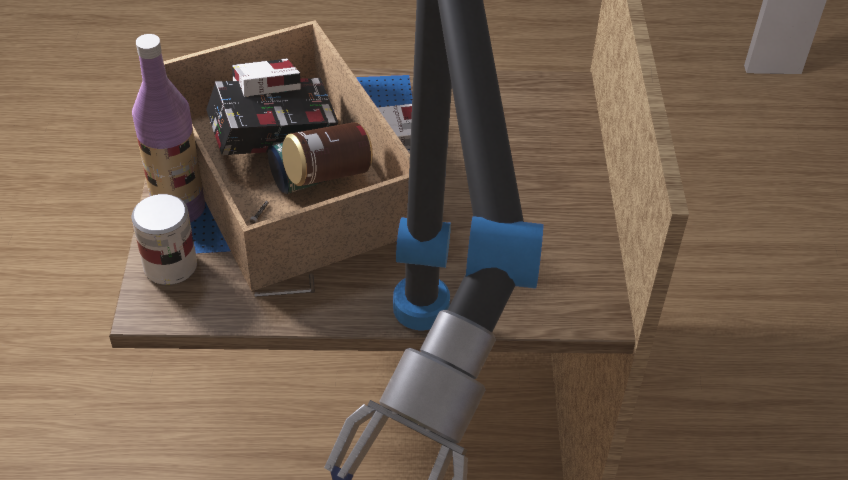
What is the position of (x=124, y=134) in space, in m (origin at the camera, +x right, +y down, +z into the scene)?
(-0.732, -0.258, 2.795)

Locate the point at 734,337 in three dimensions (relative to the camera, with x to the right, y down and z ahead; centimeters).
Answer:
(65.5, 20.6, 241.5)

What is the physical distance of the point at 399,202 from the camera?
5.205 ft

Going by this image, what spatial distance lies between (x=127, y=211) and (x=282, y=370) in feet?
1.93

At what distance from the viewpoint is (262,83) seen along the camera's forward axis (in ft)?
5.51

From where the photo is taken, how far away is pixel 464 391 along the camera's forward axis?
3.166 feet

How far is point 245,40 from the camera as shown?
1755 mm

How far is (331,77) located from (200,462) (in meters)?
0.83

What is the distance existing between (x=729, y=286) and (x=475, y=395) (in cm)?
165.9

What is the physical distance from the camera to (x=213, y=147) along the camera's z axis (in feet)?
5.78

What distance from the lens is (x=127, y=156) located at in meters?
2.74

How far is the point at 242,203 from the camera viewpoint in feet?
5.52

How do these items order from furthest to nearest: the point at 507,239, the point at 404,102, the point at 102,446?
1. the point at 102,446
2. the point at 404,102
3. the point at 507,239

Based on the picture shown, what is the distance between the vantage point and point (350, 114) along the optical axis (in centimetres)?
175.8

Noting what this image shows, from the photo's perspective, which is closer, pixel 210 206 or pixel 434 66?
pixel 434 66

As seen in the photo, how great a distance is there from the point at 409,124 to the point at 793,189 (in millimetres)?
1314

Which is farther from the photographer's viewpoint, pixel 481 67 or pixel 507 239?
pixel 481 67
